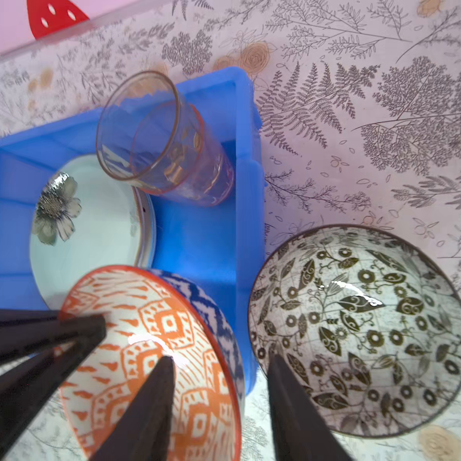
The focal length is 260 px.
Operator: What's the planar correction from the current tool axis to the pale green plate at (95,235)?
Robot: It's 16.2 centimetres left and 7.9 centimetres down in the gripper's frame.
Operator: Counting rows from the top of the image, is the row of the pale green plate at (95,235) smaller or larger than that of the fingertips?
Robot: The row number is smaller for the pale green plate at (95,235).
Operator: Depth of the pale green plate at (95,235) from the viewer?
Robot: Close to 34.3 centimetres.
